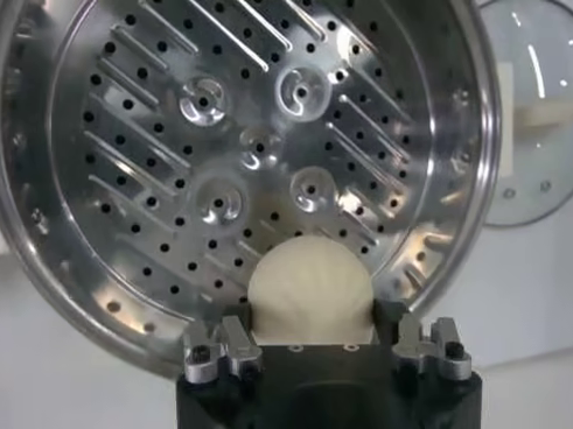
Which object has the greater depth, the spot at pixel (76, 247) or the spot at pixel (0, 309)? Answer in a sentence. The spot at pixel (0, 309), it's more distant.
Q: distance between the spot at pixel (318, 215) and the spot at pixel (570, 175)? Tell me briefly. About 41.7 centimeters, straight-line.
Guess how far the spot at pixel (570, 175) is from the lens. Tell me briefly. About 50.8 centimeters.
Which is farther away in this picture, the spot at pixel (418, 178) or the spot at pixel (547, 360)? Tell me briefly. Farther: the spot at pixel (547, 360)
